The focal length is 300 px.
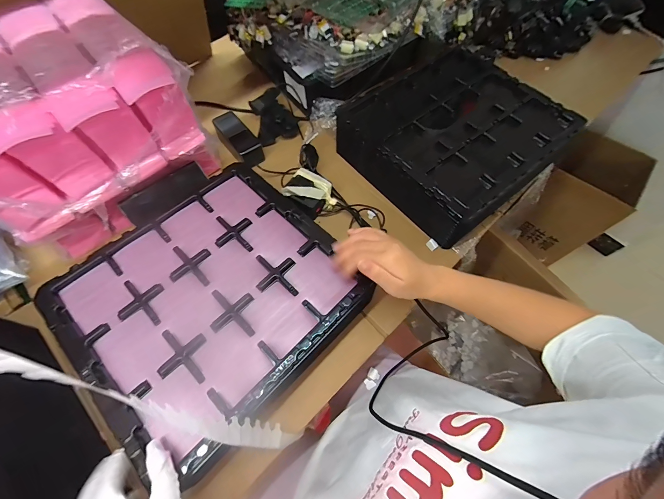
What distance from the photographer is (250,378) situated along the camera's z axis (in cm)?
39.7

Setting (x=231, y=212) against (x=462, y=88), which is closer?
(x=231, y=212)

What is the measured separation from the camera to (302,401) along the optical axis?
1.451 ft

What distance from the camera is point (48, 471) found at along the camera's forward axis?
14.50 inches

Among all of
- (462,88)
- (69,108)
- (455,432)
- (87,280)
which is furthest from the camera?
(462,88)

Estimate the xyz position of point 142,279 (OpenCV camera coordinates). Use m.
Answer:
(-0.283, 0.045, 0.452)

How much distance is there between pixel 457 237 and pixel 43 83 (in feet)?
2.10

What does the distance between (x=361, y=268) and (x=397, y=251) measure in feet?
0.19

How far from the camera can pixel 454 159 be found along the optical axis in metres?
0.55

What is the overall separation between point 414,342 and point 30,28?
92.2cm

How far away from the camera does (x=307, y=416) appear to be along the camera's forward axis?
44.0cm

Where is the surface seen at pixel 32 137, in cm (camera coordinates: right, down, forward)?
(-36.3, -13.5, 36.7)

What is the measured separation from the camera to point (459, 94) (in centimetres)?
61.8

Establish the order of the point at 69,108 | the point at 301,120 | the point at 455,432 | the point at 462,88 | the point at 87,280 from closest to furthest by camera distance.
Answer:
the point at 455,432 < the point at 69,108 < the point at 87,280 < the point at 462,88 < the point at 301,120

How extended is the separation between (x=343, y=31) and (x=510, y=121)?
1.216ft

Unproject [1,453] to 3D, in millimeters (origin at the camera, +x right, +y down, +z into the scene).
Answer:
(-370, 228, 339)

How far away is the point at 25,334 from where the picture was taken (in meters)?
0.44

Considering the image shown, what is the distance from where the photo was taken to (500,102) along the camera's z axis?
23.53 inches

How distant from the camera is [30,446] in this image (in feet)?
1.19

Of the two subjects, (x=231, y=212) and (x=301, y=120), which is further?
(x=301, y=120)

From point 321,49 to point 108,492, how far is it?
0.74 metres

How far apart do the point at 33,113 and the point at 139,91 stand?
0.12m

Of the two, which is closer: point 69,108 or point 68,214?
point 69,108
